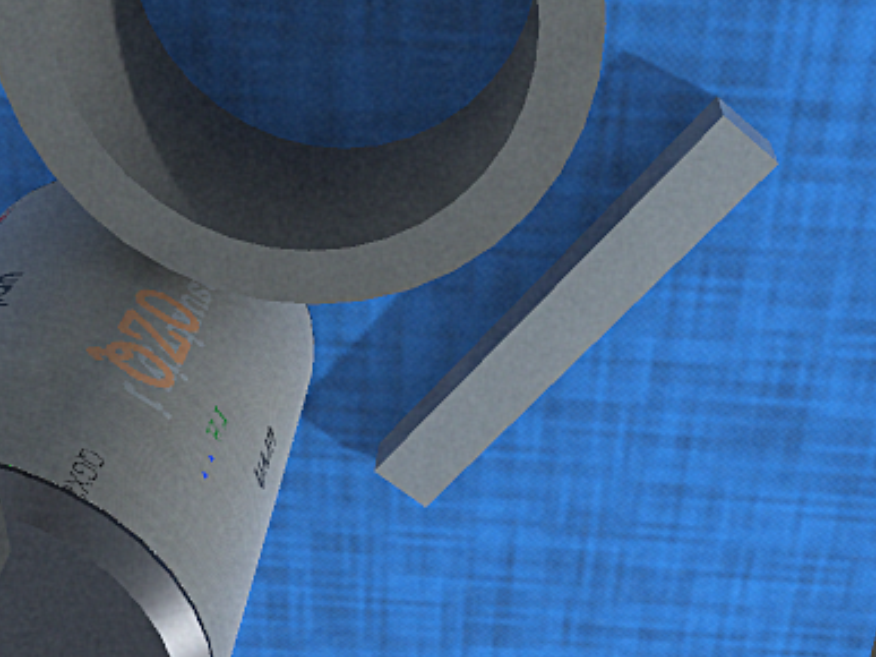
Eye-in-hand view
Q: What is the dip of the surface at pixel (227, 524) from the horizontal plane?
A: 90 deg
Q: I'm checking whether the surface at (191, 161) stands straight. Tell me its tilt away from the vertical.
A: 0 deg
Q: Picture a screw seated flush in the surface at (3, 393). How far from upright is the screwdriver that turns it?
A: 90 deg
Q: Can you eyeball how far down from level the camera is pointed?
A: 62 deg
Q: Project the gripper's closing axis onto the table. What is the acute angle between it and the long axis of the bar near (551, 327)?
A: 51 deg
